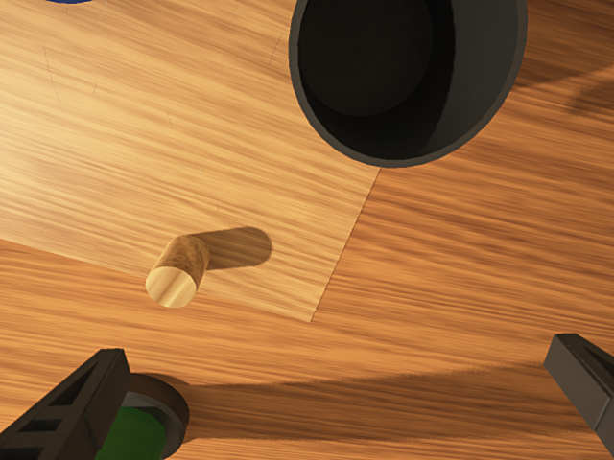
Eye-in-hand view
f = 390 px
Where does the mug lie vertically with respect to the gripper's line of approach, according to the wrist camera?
Jog 52 millimetres up.
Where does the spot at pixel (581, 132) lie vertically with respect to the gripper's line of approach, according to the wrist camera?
Jog 19 millimetres up.
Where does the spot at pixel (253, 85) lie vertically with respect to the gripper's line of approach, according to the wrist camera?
Jog 45 millimetres up.
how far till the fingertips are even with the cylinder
Something like 116 millimetres.
